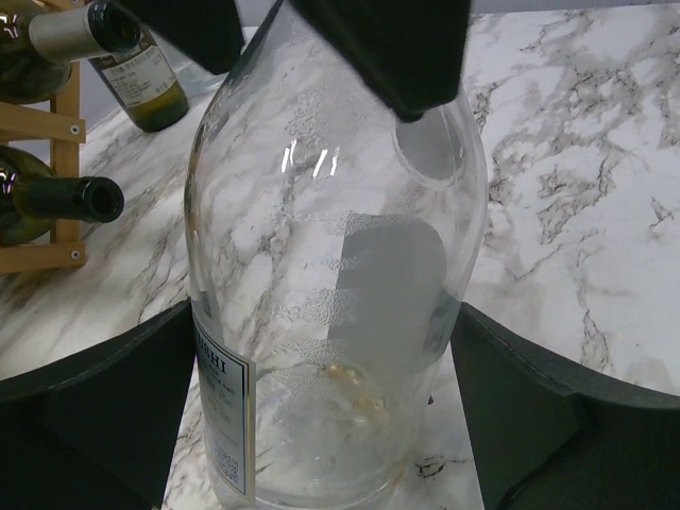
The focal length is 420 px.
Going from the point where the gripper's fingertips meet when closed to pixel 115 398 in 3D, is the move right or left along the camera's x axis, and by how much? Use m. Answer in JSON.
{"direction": "left", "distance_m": 0.044}

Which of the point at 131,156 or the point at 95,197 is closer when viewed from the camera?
the point at 95,197

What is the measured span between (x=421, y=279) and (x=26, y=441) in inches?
3.24

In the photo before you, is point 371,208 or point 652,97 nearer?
point 371,208

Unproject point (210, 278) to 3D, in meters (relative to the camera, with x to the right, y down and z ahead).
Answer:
(-0.035, 0.005, 0.109)

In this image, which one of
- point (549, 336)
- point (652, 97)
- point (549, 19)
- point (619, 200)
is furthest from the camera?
point (549, 19)

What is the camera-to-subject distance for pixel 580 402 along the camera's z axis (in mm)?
68

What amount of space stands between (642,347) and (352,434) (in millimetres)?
161

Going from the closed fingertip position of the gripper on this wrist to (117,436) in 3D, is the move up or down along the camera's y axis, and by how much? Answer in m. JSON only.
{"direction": "down", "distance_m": 0.021}

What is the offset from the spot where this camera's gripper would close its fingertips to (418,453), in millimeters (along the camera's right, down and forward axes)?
(42, 72, 45)

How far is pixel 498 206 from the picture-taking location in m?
0.282

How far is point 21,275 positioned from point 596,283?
0.462 meters

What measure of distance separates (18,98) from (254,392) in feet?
1.063

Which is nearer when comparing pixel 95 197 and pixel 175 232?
pixel 95 197

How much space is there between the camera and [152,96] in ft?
1.567

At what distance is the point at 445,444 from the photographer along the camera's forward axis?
7.63 inches

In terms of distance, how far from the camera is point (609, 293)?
22.1cm

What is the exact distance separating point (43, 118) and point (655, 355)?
0.431 metres

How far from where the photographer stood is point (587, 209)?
261 mm

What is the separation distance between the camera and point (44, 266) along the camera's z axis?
1.102ft

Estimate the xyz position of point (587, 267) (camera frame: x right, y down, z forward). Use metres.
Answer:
(0.138, 0.004, 0.235)

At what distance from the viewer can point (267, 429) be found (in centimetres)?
11.8

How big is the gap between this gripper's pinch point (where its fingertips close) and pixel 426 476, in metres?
0.098

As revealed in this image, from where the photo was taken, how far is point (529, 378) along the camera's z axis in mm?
86

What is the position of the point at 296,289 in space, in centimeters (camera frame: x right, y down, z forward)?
(-1.1, 0.7, 9.8)

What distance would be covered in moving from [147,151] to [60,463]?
0.473 m

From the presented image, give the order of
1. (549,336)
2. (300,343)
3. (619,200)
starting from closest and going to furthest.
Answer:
1. (300,343)
2. (549,336)
3. (619,200)
